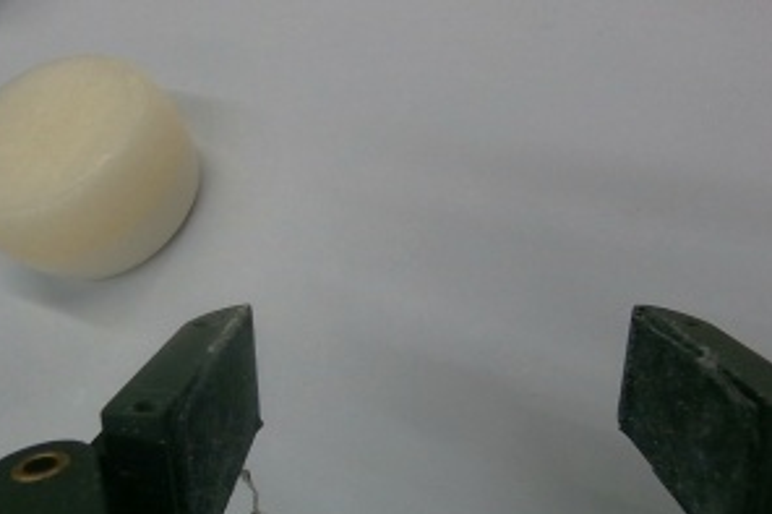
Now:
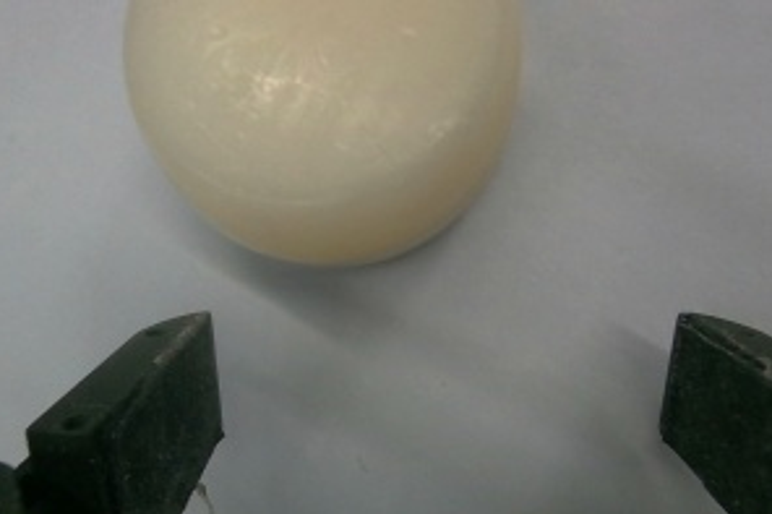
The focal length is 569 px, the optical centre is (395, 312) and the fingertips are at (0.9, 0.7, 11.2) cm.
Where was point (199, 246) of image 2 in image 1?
[13, 287]
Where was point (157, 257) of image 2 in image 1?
out of view
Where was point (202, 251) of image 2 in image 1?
[19, 292]
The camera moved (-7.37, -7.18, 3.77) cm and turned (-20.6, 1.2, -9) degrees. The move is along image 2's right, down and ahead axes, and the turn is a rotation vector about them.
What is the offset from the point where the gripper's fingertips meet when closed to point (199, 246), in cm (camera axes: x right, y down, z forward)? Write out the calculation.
In image 1: (13, 287)
Lens distortion: small
Without the rotation = (13, 287) rotated by (20.6, -1.2, 9) degrees = (-21, -4)
Shift in y = -4 - 246 = -250 px
Pixels from centre = -4 - 312 = -316 px
Depth = (focal length · move down - pixels from centre · move ahead) / shift = (569 · (-7.18) - (-316) · 3.77) / (-250) = (-4085.42 - (-1191.32)) / (-250) = -2894.1 / (-250) = 11.6 cm
Right of the camera = (x - centre x) · depth / focal length = (199 - 395) · 11.6 / 569 = -4.0 cm
Down from the camera = (y - centre y) · depth / focal length = (246 - 312) · 11.6 / 569 = -1.3 cm
Offset = (right, down, depth) - fingertips = (-4.0, -1.3, 11.6) - (0.9, 0.7, 11.2) = (-4.9, -2.0, 0.4) cm
If I closed now, would that point be between the fingertips? maybe
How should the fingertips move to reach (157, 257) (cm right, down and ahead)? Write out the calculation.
In image 1: out of view, so can't triangulate
Depth by eye ≈ 11.9 cm
Right of the camera = (x - centre x) · depth / focal length = (157 - 395) · 11.9 / 569 = -5.0 cm
Down from the camera = (y - centre y) · depth / focal length = (257 - 312) · 11.9 / 569 = -1.2 cm
Offset = (right, down, depth) - fingertips = (-5.0, -1.2, 11.9) - (0.9, 0.7, 11.2) = (-5.9, -1.9, 0.7) cm
If I closed now, would that point be between the fingertips? no
